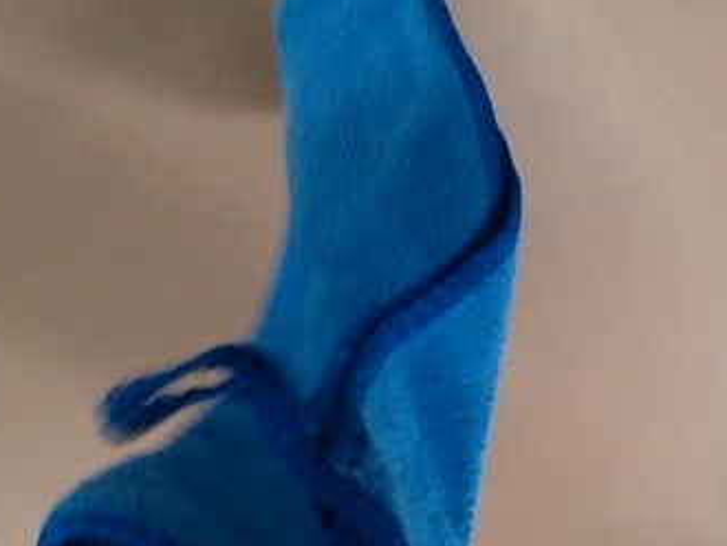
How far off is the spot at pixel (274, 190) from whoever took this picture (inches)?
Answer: 17.5in
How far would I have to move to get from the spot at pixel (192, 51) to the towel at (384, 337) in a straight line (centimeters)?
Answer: 23.7cm
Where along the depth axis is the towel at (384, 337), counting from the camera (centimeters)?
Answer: 20.9cm
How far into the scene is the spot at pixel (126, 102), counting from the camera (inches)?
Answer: 16.1in
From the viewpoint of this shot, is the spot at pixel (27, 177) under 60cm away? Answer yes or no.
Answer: Yes
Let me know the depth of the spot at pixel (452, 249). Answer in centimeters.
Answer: 22.7cm
